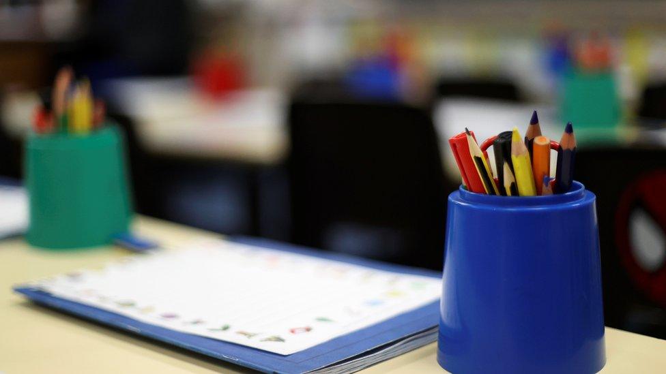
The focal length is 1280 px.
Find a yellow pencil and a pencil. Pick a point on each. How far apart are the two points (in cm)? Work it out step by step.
Yellow pencil: at (522, 165), depth ≈ 76.4 cm
Pencil: at (566, 161), depth ≈ 76.8 cm
Offset across the image ≈ 2.7 cm
Depth offset = 76.8 - 76.4 = 0.4 cm
Distance = √(offset across the image² + depth offset²) = √(2.7² + 0.4²) = 2.7 cm
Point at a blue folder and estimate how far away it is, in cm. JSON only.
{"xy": [270, 360], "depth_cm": 79.8}
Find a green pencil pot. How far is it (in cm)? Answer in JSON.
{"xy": [77, 189], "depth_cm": 111.8}
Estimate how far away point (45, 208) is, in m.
1.119
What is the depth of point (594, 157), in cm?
116.8
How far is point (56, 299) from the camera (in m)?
0.931
